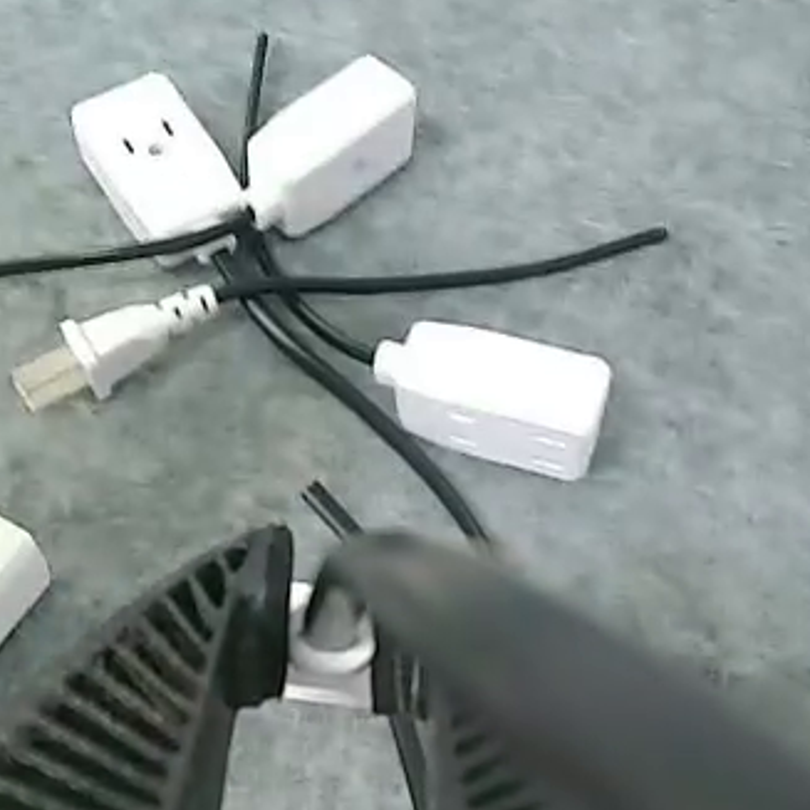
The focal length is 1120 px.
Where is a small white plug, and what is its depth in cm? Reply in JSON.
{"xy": [511, 400], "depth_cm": 27.3}
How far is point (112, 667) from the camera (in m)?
0.104
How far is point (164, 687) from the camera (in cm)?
10.1
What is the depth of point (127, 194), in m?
0.313
